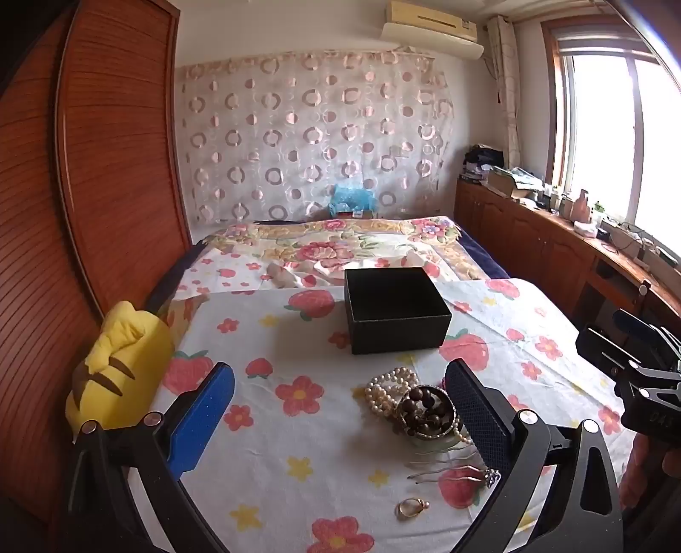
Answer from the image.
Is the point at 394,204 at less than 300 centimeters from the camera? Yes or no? Yes.
